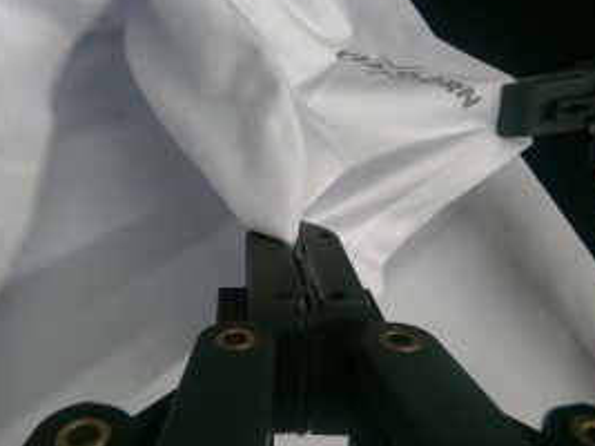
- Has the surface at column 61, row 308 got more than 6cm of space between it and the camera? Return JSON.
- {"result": true}
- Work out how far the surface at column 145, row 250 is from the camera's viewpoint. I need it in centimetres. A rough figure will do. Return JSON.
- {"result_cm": 15}
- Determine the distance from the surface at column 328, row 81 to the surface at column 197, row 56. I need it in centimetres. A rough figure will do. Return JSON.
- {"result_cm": 7}
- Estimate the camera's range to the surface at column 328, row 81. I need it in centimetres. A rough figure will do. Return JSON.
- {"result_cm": 20}
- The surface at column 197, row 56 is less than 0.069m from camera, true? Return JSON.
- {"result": false}
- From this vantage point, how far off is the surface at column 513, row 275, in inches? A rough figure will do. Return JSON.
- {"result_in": 13}
